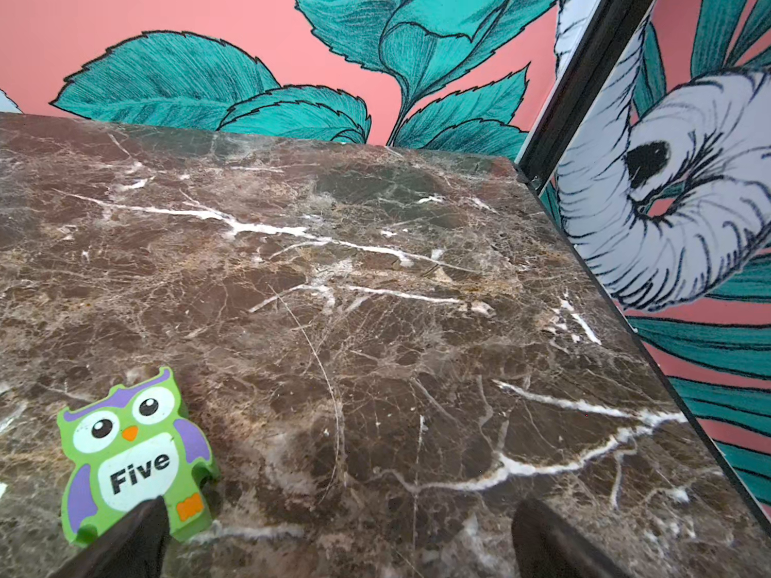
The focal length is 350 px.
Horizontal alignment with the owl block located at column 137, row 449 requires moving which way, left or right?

left

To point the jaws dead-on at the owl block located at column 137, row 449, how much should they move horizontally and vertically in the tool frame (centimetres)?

left by 8.2 centimetres, down by 2.3 centimetres

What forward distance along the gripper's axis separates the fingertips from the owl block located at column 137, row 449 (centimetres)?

4.5 centimetres

